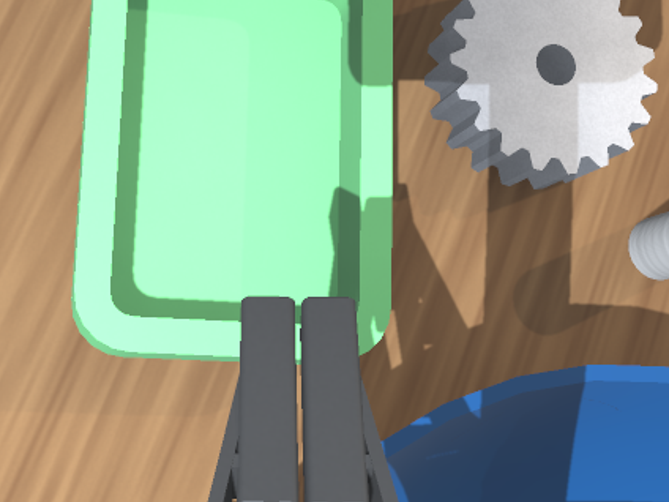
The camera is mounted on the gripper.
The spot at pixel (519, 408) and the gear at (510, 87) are 7.8 cm apart.
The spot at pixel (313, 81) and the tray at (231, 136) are 2.4 cm apart.
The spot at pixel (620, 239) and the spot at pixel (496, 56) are 5.7 cm apart.
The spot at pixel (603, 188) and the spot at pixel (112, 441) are 13.3 cm apart.
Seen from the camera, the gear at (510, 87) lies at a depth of 23.9 cm.
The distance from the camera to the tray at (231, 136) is 23.4 cm.
